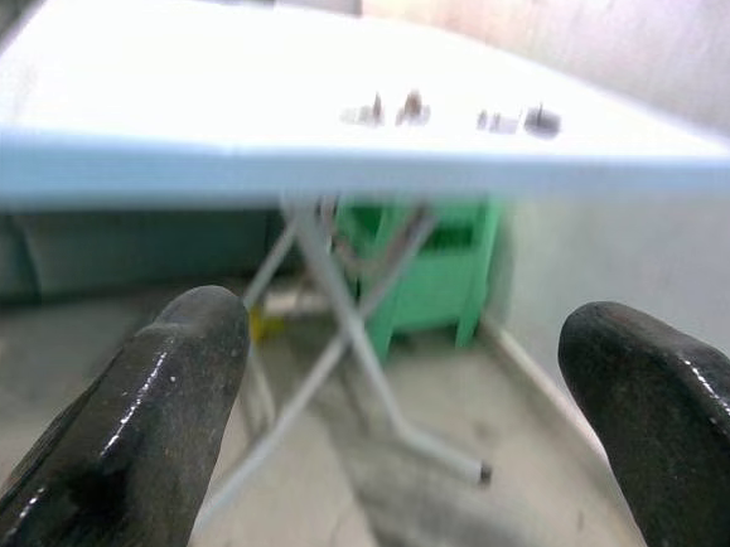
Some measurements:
(1) hey which is further back, the surface at (709, 420) or the surface at (236, 466)
A. the surface at (709, 420) B. the surface at (236, 466)
Solution: B
(2) Does the camera see the surface at (223, 333) at a greater distance than the surface at (34, 463)?
A. No B. Yes
Solution: B
(3) Which is more close to camera, the surface at (211, 23) or the surface at (247, 149)?
A. the surface at (211, 23) B. the surface at (247, 149)
Solution: B
(4) From the camera, how far is the surface at (245, 432)?
A. 0.563 meters B. 1.054 meters
Solution: B
(5) how far apart the surface at (223, 333) and the surface at (709, 420)
A. 0.034 meters B. 0.074 meters
Solution: B
(6) need distance the surface at (211, 23) to the surface at (34, 463)
A. 0.608 meters B. 0.879 meters
Solution: B
